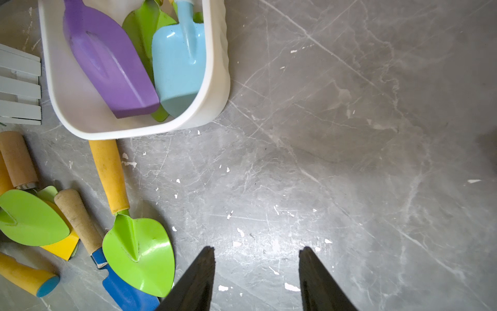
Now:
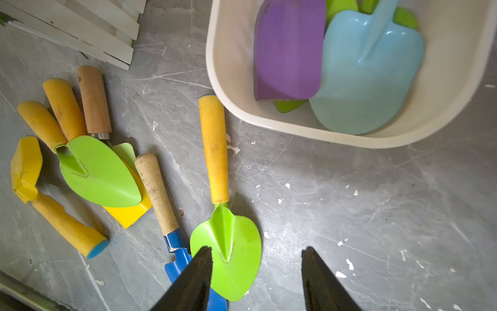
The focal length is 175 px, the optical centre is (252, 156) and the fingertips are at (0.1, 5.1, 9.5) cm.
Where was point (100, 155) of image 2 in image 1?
[25, 202]
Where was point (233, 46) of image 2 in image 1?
[86, 84]
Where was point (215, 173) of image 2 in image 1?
[107, 188]
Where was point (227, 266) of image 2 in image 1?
[138, 264]
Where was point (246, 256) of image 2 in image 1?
[155, 252]
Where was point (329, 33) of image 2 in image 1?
[155, 50]
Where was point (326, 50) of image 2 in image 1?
[157, 64]
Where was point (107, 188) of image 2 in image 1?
[35, 228]
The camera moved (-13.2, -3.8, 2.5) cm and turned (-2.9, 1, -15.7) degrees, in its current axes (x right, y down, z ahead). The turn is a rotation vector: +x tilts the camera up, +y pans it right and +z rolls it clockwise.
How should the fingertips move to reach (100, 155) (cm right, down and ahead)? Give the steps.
In image 1: (25, 202)
Lens distortion: small
With the camera's turn undone = (25, 202) rotated by (2.9, -1, 15.7) degrees = (14, 129)
Parallax in x = 14 - 100 = -86 px
Pixels from centre = 14 - 252 = -238 px
Depth = (focal length * move right - pixels from centre * move ahead) / parallax = (175 * (-13.2) - (-238) * 2.5) / (-86) = (-2310 - (-595)) / (-86) = -1715 / (-86) = 19.9 cm
Right of the camera ~ -17.4 cm
Down from the camera ~ -0.2 cm
From the fingertips = (right, down, depth) - fingertips = (-17.4, -0.2, 19.9) - (0.1, 5.1, 9.5) = (-17.5, -5.3, 10.4) cm
Would closing now pinch that exact spot? no
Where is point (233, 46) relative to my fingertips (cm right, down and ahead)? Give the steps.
In image 1: (86, 84)
Lens distortion: small
With the camera's turn undone = (86, 84) rotated by (2.9, -1, 15.7) degrees = (103, 27)
Parallax in x = 103 - 233 = -130 px
Pixels from centre = 103 - 252 = -149 px
Depth = (focal length * move right - pixels from centre * move ahead) / parallax = (175 * (-13.2) - (-149) * 2.5) / (-130) = (-2310 - (-372.5)) / (-130) = -1937.5 / (-130) = 14.9 cm
Right of the camera ~ -1.7 cm
Down from the camera ~ -8.8 cm
From the fingertips = (right, down, depth) - fingertips = (-1.7, -8.8, 14.9) - (0.1, 5.1, 9.5) = (-1.8, -13.9, 5.4) cm
Would closing now pinch that exact spot? no
